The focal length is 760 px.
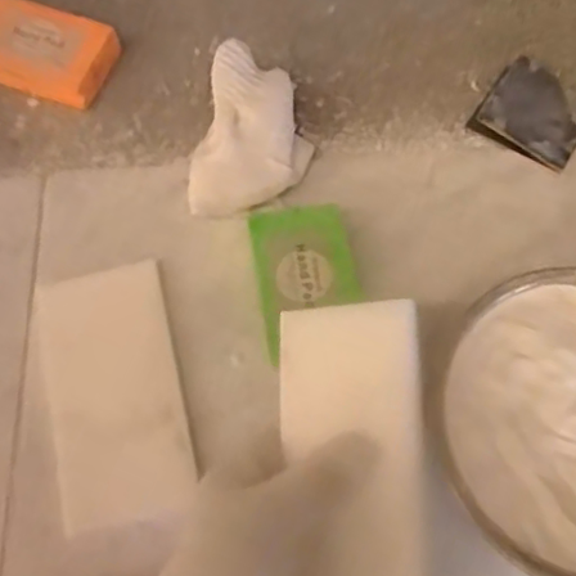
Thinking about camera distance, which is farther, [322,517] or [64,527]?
[64,527]

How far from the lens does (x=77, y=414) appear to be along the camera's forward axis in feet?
1.491

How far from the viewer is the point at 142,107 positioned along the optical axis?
55.0 centimetres

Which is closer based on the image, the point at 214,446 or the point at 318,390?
the point at 318,390

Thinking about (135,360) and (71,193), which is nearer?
(135,360)

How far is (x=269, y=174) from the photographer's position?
48.8 centimetres

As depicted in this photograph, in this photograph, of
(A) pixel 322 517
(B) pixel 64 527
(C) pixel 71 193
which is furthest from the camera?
(C) pixel 71 193

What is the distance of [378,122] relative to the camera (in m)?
0.539

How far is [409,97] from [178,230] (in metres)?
0.197

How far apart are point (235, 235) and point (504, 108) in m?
0.205

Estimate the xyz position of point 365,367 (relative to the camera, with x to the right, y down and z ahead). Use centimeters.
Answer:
(4.0, 3.9, 39.6)

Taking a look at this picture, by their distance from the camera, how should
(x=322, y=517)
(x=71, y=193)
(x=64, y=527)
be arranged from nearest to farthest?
(x=322, y=517), (x=64, y=527), (x=71, y=193)

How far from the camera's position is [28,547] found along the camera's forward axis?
0.437m

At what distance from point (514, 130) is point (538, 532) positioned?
256 mm

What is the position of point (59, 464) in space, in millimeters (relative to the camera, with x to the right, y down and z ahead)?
(-128, 98, 446)

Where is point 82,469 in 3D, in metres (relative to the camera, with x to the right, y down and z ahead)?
(-0.114, 0.100, 0.444)

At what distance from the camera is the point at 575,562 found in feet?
1.266

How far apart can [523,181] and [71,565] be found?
0.358m

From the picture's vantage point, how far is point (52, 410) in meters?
0.459

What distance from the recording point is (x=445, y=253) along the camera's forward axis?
485 millimetres

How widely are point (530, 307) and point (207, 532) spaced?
209 mm

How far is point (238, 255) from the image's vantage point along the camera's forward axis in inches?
19.12

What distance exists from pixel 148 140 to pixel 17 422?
0.207 metres
